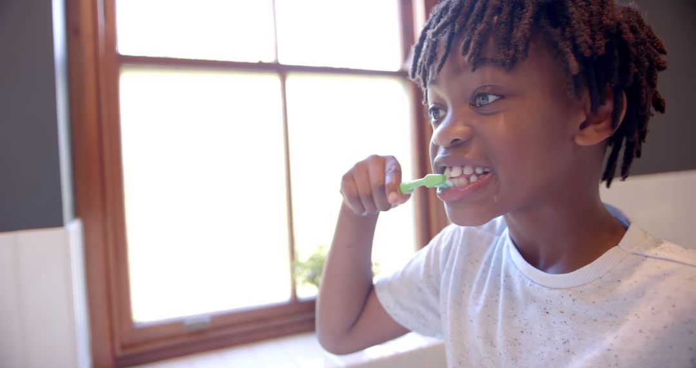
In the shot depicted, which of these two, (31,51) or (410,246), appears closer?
(31,51)

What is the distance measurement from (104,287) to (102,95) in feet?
1.57

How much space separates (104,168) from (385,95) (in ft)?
2.83

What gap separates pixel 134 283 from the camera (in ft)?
3.85

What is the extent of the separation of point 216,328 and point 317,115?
69 cm

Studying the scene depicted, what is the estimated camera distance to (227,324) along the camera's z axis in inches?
48.6

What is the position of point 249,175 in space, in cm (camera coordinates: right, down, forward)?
(-29, -3, 128)

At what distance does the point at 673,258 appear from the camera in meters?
0.51

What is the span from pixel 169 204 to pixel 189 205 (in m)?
0.05

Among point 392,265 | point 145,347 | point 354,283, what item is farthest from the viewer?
point 392,265

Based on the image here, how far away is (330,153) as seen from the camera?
1.38 meters

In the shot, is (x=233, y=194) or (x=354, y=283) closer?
(x=354, y=283)

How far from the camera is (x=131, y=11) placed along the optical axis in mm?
1166

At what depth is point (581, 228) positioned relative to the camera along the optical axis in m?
0.59

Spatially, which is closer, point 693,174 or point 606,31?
point 606,31

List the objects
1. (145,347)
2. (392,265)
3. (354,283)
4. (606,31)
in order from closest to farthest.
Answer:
(606,31) < (354,283) < (145,347) < (392,265)

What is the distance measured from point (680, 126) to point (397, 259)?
1.09 metres

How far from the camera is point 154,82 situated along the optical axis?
1185mm

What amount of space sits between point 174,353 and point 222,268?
0.83 feet

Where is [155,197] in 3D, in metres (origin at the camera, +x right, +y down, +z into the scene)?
(-0.53, 0.04, 1.20)

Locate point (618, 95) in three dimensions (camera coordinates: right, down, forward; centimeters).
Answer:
(34, -11, 54)

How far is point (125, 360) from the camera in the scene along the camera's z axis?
1.12 meters

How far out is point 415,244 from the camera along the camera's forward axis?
1484 mm
